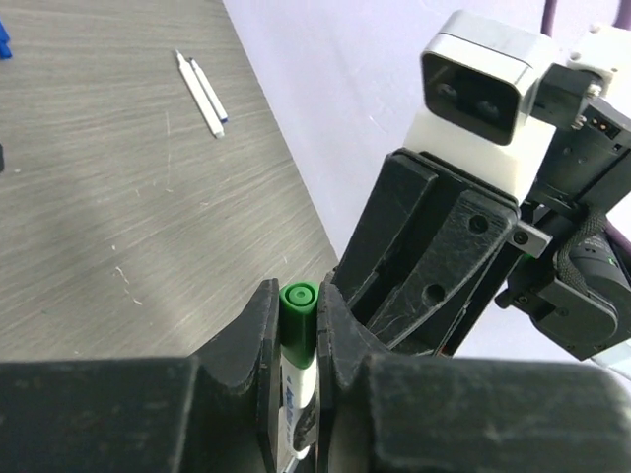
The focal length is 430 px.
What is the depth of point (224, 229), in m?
0.484
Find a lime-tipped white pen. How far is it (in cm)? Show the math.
Location: (184, 68)
Edges: (176, 50), (221, 137)
Size in pixels = √((221 - 176)² + (137 - 50)²) = 98 px
True size ≈ 11.1 cm
Distance = focal length · true size / size in pixels = 430 · 11.1 / 98 = 48.7 cm
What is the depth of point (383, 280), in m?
0.178
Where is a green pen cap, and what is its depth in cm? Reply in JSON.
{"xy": [298, 295], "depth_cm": 12.7}
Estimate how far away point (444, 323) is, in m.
0.184
